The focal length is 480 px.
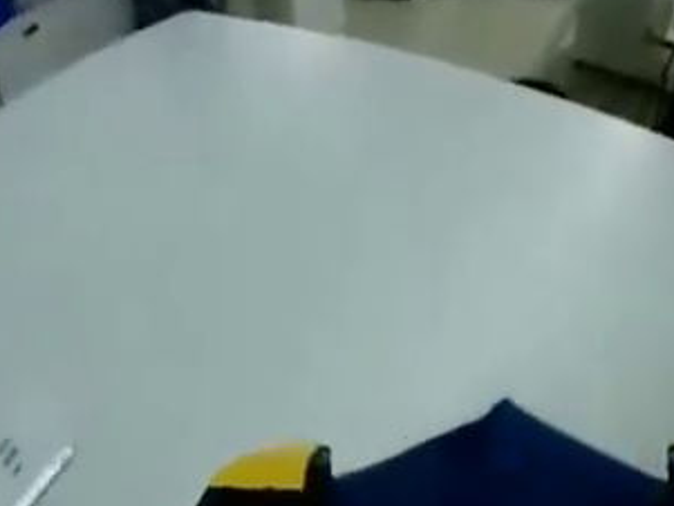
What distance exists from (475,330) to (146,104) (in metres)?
0.404

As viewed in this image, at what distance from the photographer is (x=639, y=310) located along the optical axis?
0.668ft

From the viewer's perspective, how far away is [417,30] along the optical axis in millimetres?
2773

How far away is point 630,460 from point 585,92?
2.192 m

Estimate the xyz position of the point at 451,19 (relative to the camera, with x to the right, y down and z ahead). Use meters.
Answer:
(0.699, -1.636, 2.977)

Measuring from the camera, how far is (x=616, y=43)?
5.867ft

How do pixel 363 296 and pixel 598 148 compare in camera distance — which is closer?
pixel 363 296

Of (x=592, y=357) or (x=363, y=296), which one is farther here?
(x=363, y=296)

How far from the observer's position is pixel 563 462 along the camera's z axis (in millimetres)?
155

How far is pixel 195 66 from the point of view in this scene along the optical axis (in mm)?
515

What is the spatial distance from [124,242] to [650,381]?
312 mm

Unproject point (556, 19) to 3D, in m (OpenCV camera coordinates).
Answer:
(1.529, -1.797, 2.996)

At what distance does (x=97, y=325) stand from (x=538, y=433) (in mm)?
232

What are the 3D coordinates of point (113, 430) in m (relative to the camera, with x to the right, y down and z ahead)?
(-0.112, 0.079, 0.197)

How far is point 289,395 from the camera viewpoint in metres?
0.202

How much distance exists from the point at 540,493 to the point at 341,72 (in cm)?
40.8

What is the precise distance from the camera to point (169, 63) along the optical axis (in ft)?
1.766

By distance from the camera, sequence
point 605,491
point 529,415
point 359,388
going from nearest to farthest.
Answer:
point 605,491, point 529,415, point 359,388

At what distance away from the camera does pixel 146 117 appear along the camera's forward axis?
0.427 m

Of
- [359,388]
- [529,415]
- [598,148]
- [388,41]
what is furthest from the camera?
[388,41]

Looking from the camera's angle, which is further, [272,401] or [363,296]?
[363,296]

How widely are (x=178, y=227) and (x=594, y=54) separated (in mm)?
2250

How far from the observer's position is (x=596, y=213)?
0.261 metres
